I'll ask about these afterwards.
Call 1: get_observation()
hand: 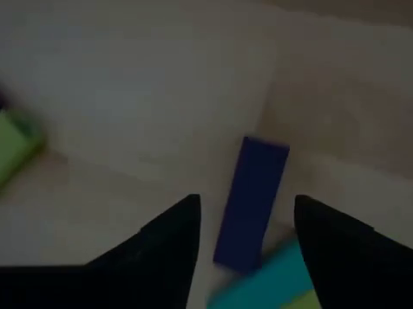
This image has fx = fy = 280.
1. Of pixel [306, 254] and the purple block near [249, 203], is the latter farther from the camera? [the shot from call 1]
Yes
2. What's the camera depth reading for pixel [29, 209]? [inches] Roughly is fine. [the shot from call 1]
It's roughly 8 inches from the lens.
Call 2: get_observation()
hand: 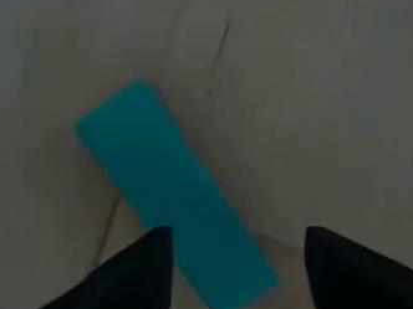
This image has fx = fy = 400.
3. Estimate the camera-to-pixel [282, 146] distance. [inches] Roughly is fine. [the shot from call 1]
I'd estimate 6 inches.
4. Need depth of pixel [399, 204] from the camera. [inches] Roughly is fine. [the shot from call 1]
It's 6 inches away.
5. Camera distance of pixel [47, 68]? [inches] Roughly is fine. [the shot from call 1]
Its depth is about 7 inches.
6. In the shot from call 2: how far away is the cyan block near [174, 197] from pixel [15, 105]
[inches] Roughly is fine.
Roughly 2 inches in a straight line.
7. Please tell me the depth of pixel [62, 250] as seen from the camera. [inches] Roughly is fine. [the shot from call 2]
Roughly 5 inches from the viewpoint.
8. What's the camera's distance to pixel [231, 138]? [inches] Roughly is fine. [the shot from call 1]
The depth is 6 inches.
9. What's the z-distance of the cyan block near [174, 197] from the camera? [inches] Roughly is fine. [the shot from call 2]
5 inches, roughly.
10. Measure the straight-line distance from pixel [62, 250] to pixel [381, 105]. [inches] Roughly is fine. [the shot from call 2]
Roughly 5 inches.
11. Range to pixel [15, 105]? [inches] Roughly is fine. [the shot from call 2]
That's 5 inches.
